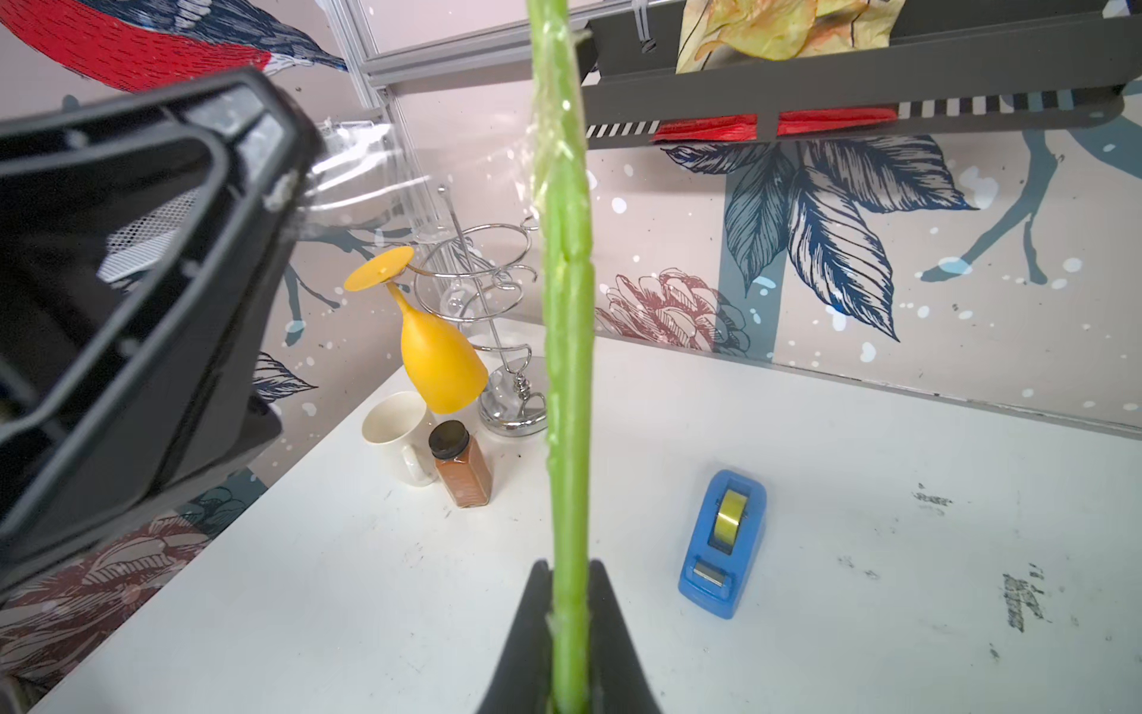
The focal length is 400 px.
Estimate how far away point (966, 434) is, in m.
0.459
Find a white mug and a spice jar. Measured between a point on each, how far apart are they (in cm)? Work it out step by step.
White mug: pixel (410, 467), depth ≈ 45.5 cm
Spice jar: pixel (461, 467), depth ≈ 44.6 cm
Gap in the image plane ≈ 6.1 cm
Depth gap = 45.5 − 44.6 = 0.9 cm
Distance = √(gap in the image plane² + depth gap²) = √(6.1² + 0.9²) = 6.2 cm
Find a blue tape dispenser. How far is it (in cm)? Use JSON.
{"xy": [731, 516], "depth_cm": 37.4}
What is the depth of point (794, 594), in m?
0.371
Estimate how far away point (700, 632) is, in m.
0.362
